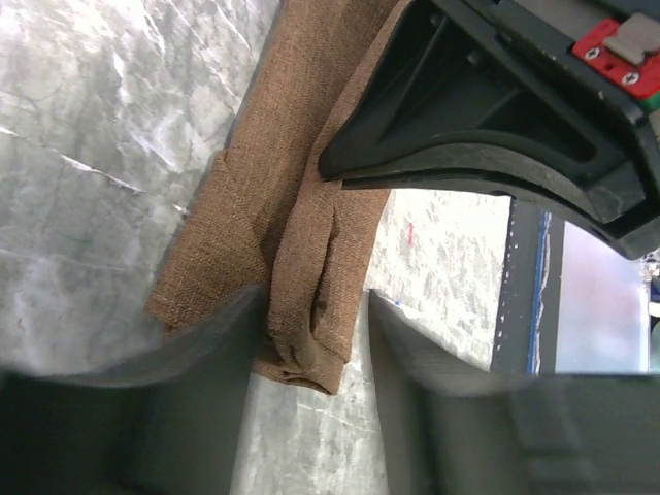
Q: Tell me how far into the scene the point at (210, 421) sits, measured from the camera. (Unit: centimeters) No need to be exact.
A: 8 cm
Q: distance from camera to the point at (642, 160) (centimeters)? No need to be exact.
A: 8 cm
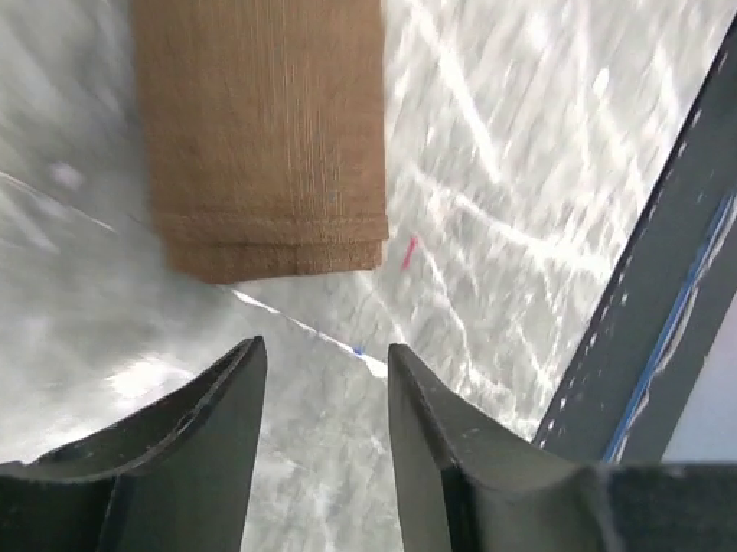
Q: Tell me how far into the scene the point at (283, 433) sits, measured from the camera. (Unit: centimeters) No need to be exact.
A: 22 cm
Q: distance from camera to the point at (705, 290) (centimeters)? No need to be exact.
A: 36 cm
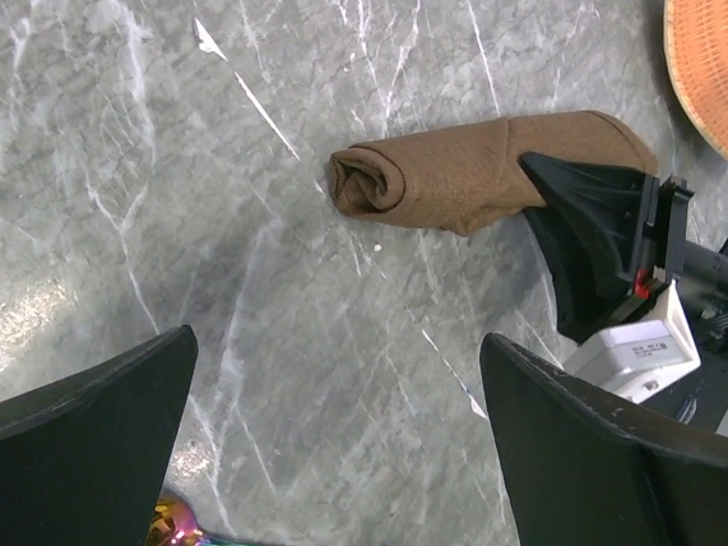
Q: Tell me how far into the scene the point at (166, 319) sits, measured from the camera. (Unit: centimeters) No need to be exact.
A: 27 cm
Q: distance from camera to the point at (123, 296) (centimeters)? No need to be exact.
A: 26 cm
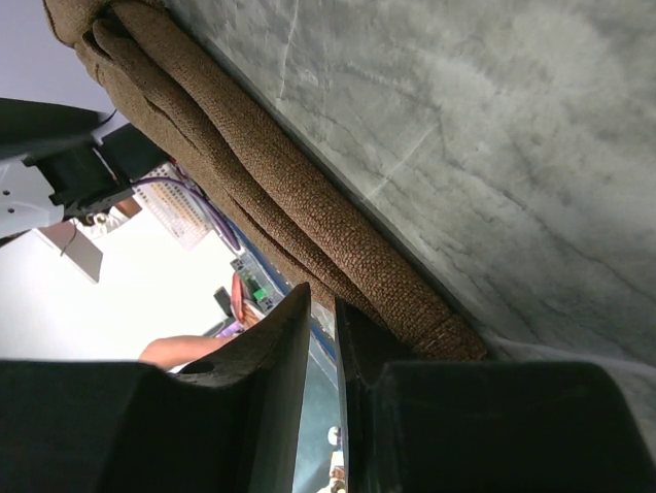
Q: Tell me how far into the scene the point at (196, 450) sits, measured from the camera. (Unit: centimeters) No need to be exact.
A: 5 cm
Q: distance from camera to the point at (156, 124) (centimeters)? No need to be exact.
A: 16 cm
